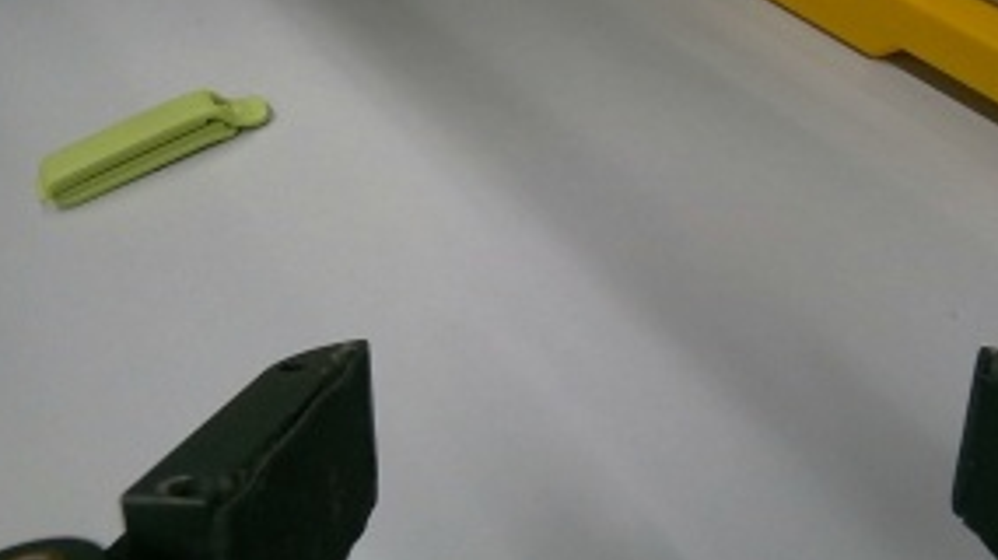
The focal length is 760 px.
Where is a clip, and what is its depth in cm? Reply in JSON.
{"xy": [148, 148], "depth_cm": 22.3}
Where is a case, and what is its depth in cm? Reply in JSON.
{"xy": [971, 26], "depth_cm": 20.9}
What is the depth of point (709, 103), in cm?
23.2
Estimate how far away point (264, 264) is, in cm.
20.7
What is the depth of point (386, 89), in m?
0.246
